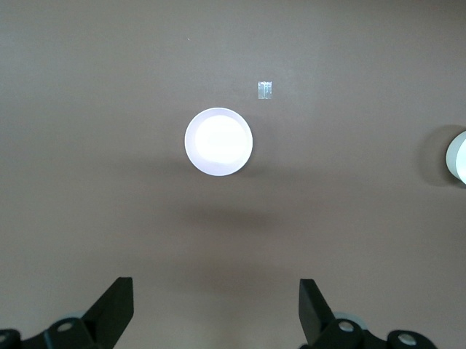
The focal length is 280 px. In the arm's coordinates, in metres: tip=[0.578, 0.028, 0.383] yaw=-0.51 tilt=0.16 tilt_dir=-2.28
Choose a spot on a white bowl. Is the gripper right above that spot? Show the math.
White bowl: pixel (217, 142)
Where the gripper would land: (236, 160)
Gap right in the image: about -0.036 m
Gap up in the image: about 0.036 m
Image right, in the arm's axes = (cos(yaw), sin(yaw)) = (cos(-0.51), sin(-0.51)) = (0.873, -0.488)
Image up, in the arm's axes = (-sin(yaw), cos(yaw)) = (0.488, 0.873)
Move = gap right * image right + gap up * image up = -0.036 * (0.873, -0.488) + 0.036 * (0.488, 0.873) = (-0.014, 0.049) m
New position = tip + move = (0.578, 0.028) + (-0.014, 0.049) = (0.564, 0.077) m
Distance to move = sqrt((-0.014)^2 + 0.049^2) = 0.051 m
Lined up (within 0.02 m)? 0.051 >= 0.02, so no
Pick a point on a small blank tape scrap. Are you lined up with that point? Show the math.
Small blank tape scrap: pixel (266, 90)
Where the gripper would land: (236, 160)
Gap right in the image: about 0.057 m
Gap up in the image: about 0.129 m
Image right, in the arm's axes = (cos(yaw), sin(yaw)) = (cos(-0.51), sin(-0.51)) = (0.873, -0.488)
Image up, in the arm's axes = (-sin(yaw), cos(yaw)) = (0.488, 0.873)
Move = gap right * image right + gap up * image up = 0.057 * (0.873, -0.488) + 0.129 * (0.488, 0.873) = (0.113, 0.085) m
New position = tip + move = (0.578, 0.028) + (0.113, 0.085) = (0.691, 0.113) m
Distance to move = sqrt(0.113^2 + 0.085^2) = 0.141 m
Lined up (within 0.02 m)? 0.141 >= 0.02, so no
